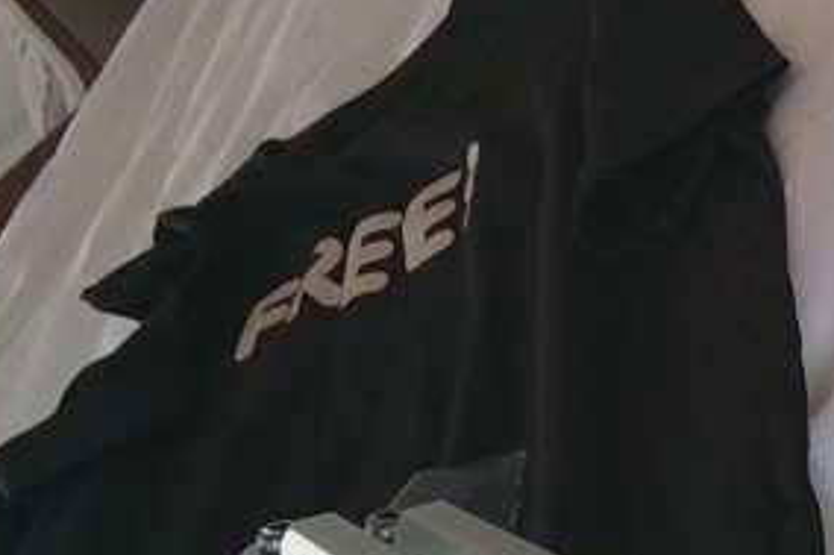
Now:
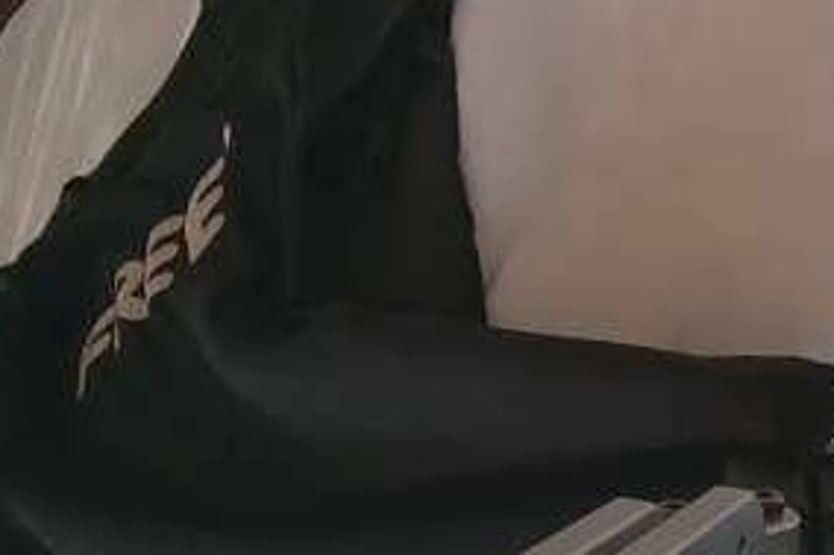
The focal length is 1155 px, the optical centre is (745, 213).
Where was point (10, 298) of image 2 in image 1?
[191, 242]
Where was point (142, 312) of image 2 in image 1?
[337, 300]
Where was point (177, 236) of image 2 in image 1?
[392, 234]
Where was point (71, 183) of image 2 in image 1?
[266, 144]
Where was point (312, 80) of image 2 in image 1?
[607, 134]
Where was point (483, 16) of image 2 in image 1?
[817, 124]
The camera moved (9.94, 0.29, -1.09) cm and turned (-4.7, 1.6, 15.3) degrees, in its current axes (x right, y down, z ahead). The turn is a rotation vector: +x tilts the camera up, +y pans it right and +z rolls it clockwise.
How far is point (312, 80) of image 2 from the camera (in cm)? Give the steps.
In image 1: (607, 134)
Lens distortion: small
Without the rotation = (607, 134) rotated by (4.7, -1.6, -15.3) degrees = (545, 83)
Shift in x = 545 - 312 = 233 px
Pixels from centre = 545 - 745 = -200 px
Depth = (focal length * move right - pixels from centre * move ahead) / shift = (1155 * 9.94 - (-200) * (-1.09)) / 233 = (11480.7 - 218) / 233 = 11262.7 / 233 = 48.3 cm
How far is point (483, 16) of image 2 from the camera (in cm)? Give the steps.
In image 1: (817, 124)
Lens distortion: small
Without the rotation = (817, 124) rotated by (4.7, -1.6, -15.3) degrees = (747, 17)
Shift in x = 747 - 483 = 264 px
Pixels from centre = 747 - 745 = 2 px
Depth = (focal length * move right - pixels from centre * move ahead) / shift = (1155 * 9.94 - 2 * (-1.09)) / 264 = (11480.7 - (-2.18)) / 264 = 11482.88 / 264 = 43.5 cm
